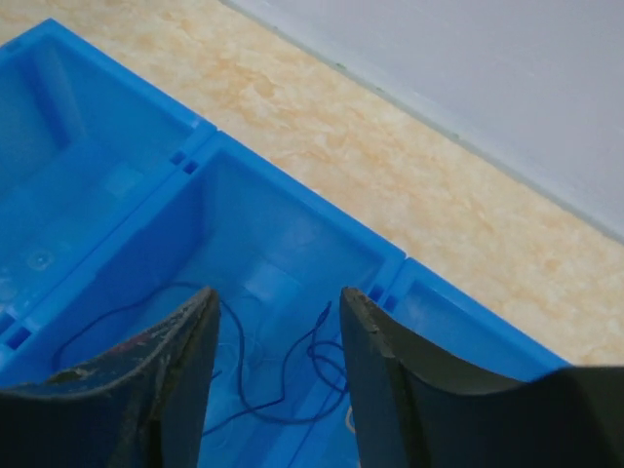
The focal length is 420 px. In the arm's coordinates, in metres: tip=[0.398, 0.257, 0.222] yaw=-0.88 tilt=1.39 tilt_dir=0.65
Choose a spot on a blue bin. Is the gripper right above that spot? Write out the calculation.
Blue bin: pixel (29, 150)
Where the gripper would land: (233, 391)
Error right in the picture ≈ -0.182 m
Error up in the picture ≈ 0.175 m
Picture right, in the arm's axes = (cos(yaw), sin(yaw)) = (cos(-0.88), sin(-0.88)) = (0.637, -0.771)
Picture up, in the arm's axes = (-sin(yaw), cos(yaw)) = (0.771, 0.637)
Move = error right × picture right + error up × picture up = -0.182 × (0.637, -0.771) + 0.175 × (0.771, 0.637) = (0.019, 0.252) m
Target = tip + move = (0.398, 0.257) + (0.019, 0.252) = (0.417, 0.509) m
Distance to move = √(0.019² + 0.252²) = 0.253 m
Lined up (within 0.02 m)? 0.253 ≥ 0.02, so no
